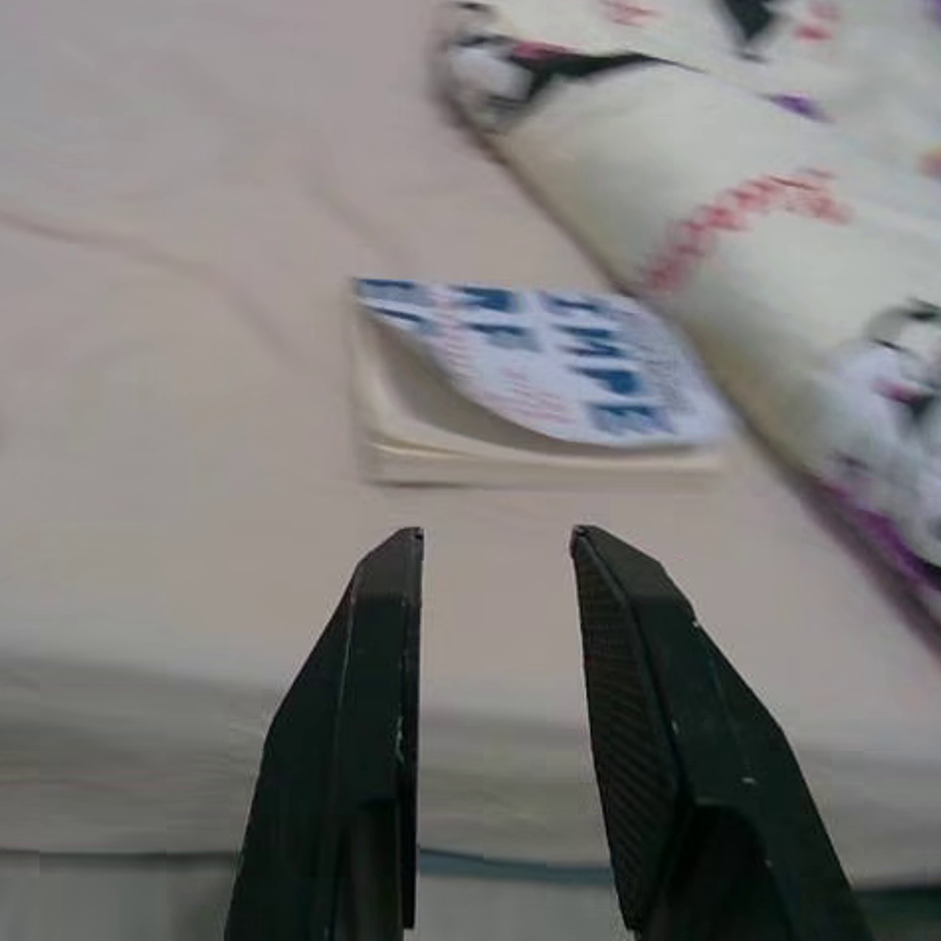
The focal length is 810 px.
Whats the length of the book
0.210 metres.

Where along the depth axis is the cartoon-print blanket, counting from the camera?
0.486 metres.

From where this photo was taken, how far away is the book?
0.435 metres.

